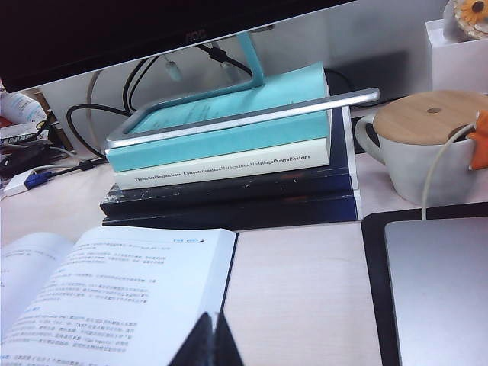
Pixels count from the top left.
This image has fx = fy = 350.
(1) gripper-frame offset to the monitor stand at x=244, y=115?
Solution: left by 2 mm, then down by 55 mm, then forward by 300 mm
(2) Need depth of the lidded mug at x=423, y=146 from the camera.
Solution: 289 mm
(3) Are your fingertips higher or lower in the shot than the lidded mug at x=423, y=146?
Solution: lower
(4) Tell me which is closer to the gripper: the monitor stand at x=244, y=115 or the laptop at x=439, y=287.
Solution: the laptop
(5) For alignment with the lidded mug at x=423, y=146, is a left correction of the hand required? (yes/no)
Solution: no
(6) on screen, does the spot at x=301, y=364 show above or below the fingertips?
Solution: below
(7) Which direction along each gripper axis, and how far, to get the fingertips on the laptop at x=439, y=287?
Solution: right by 132 mm, then down by 96 mm, then forward by 99 mm
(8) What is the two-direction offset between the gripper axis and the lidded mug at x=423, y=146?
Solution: right by 150 mm, then down by 44 mm
